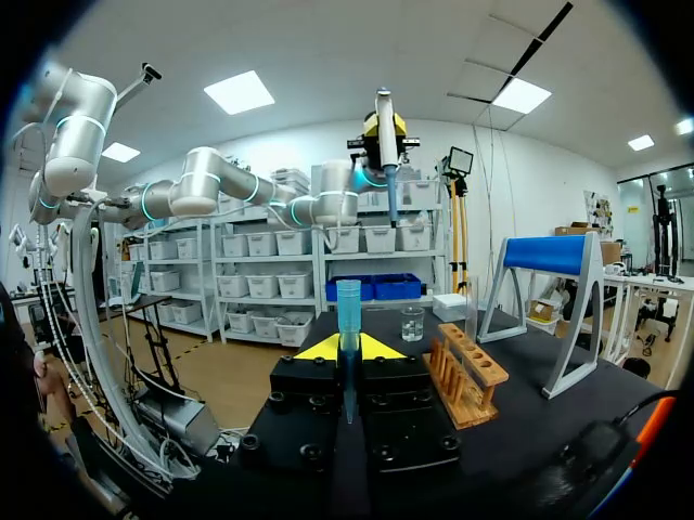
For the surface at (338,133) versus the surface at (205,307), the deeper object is the surface at (338,133).
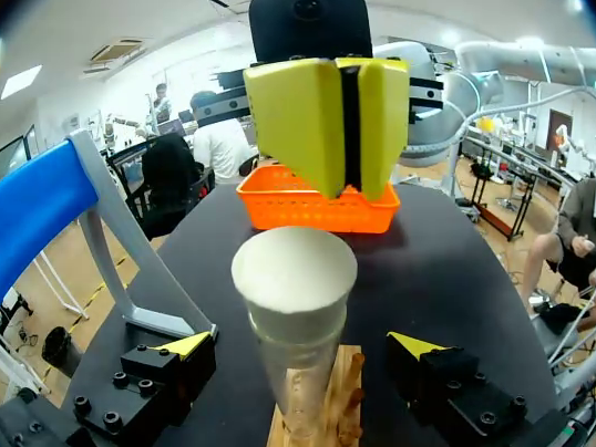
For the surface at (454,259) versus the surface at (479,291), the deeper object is the surface at (454,259).
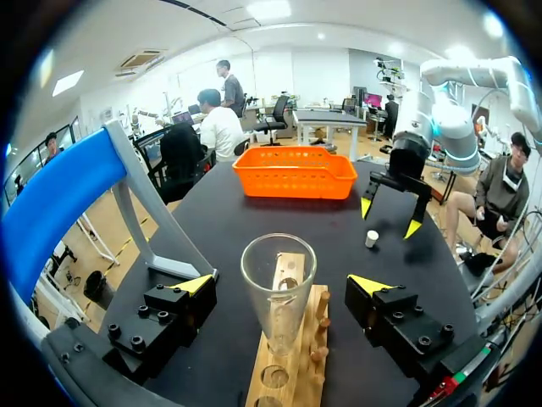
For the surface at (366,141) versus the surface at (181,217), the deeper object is the surface at (366,141).
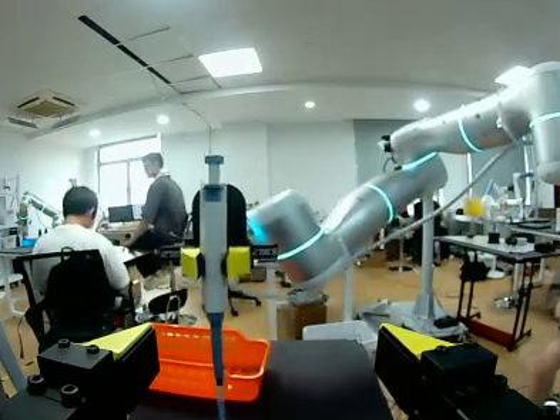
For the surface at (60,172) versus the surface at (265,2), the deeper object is the surface at (60,172).
